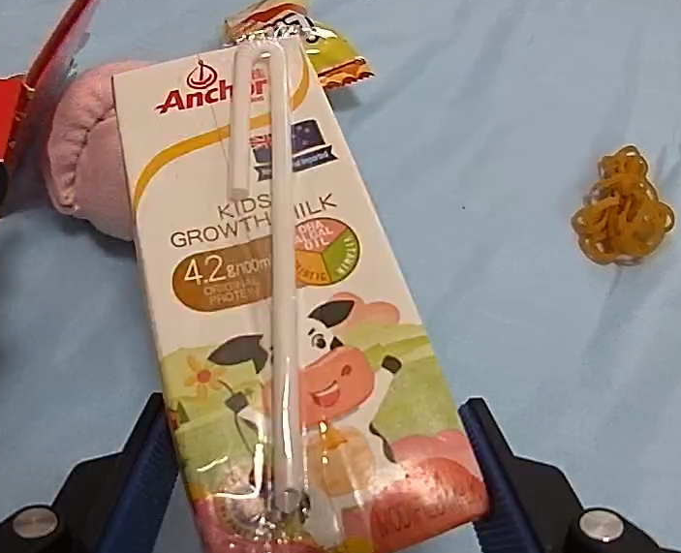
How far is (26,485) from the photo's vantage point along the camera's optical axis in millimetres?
150

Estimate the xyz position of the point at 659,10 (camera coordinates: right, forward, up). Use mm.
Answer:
(259, 395, 211)

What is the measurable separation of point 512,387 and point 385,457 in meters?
0.107

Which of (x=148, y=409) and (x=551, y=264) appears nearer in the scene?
(x=148, y=409)

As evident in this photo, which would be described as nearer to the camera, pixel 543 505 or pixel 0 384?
pixel 543 505

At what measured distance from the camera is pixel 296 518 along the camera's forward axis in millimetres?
90

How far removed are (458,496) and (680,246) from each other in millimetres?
204

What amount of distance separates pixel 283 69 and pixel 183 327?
0.065 metres

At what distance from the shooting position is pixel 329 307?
10.6 cm

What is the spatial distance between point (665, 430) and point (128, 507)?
18.1 cm

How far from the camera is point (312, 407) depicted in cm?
9.8

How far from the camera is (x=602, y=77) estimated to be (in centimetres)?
31.1

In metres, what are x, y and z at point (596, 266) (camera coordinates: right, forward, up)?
(0.103, 0.225, 0.003)

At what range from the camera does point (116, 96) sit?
12.7 centimetres

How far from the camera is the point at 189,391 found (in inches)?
3.85

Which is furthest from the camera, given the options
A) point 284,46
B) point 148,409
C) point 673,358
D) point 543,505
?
point 673,358

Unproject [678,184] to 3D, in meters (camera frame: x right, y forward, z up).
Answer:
(0.170, 0.263, 0.045)

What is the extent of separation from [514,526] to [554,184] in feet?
0.648

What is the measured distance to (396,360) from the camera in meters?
0.102

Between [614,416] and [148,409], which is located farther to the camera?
[614,416]

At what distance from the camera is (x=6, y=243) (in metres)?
0.199

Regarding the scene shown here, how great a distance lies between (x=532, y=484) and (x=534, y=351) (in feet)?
0.375

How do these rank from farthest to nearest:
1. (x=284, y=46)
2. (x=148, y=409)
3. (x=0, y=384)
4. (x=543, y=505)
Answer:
(x=0, y=384), (x=284, y=46), (x=148, y=409), (x=543, y=505)
